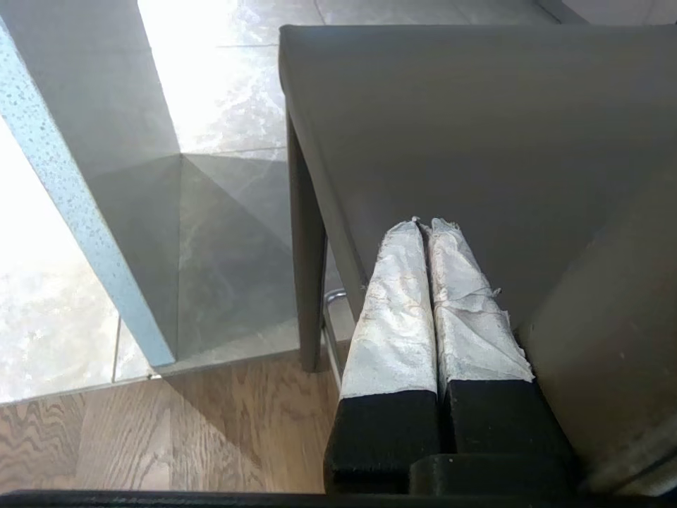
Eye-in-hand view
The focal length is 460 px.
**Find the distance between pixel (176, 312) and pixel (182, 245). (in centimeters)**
~17.9 centimetres

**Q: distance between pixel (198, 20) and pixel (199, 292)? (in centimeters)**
~128.2 centimetres

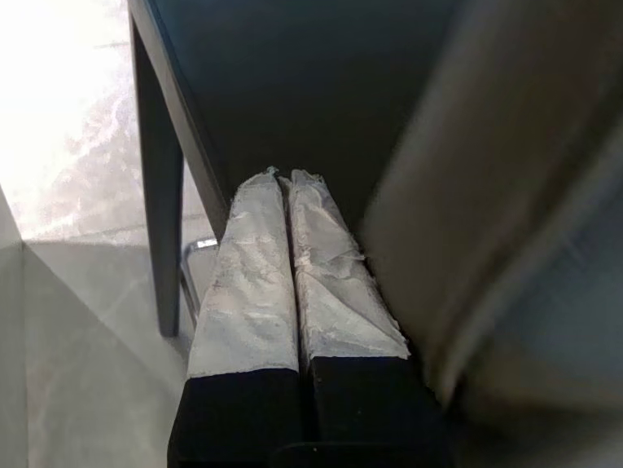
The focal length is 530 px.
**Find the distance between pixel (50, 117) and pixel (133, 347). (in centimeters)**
~59.9 centimetres

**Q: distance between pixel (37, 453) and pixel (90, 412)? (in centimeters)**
~8.2 centimetres

